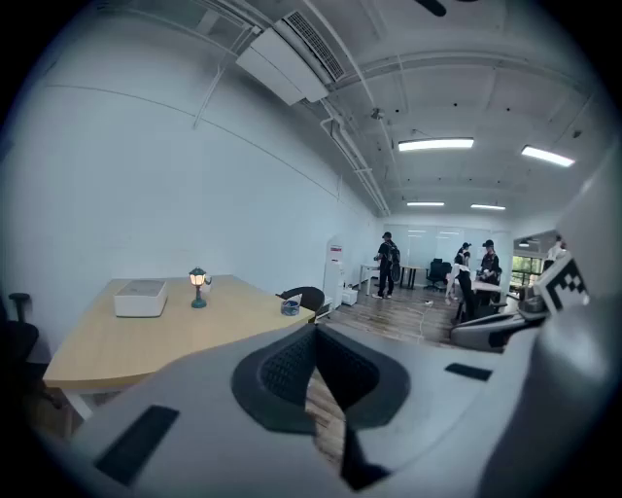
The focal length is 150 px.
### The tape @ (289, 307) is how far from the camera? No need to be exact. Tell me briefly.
That's 0.6m.

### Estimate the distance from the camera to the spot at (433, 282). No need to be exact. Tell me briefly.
4.2m or so.

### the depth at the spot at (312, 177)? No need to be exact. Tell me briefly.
Close to 2.2m.

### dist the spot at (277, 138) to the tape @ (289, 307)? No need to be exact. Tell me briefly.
Somewhere around 2.0m.

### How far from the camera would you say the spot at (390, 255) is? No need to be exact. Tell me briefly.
Approximately 3.2m.

